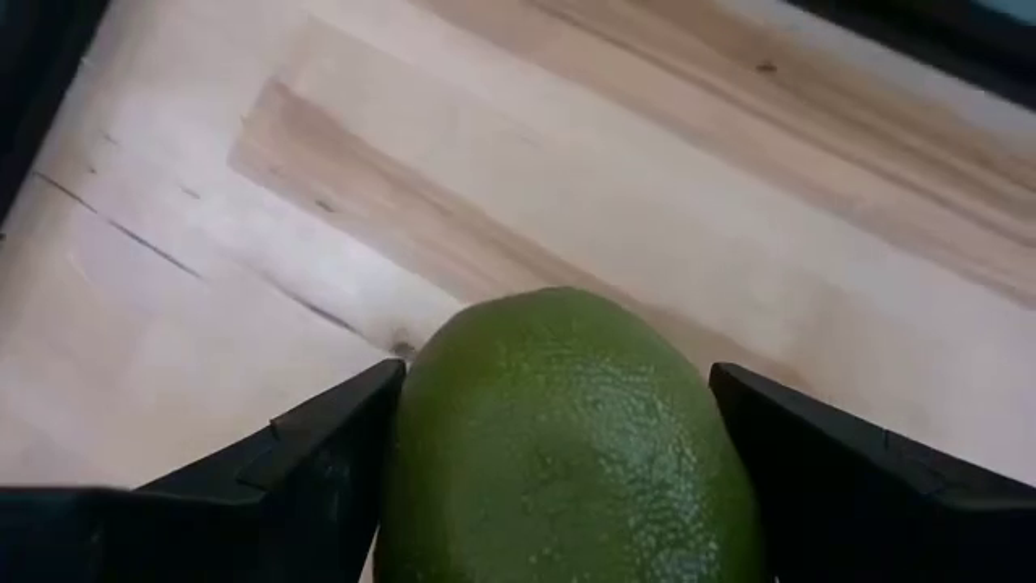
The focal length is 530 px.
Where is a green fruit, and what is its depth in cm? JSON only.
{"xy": [567, 476], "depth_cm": 7.3}
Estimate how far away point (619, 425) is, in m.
0.076
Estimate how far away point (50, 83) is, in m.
0.134
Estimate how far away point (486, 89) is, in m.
0.124
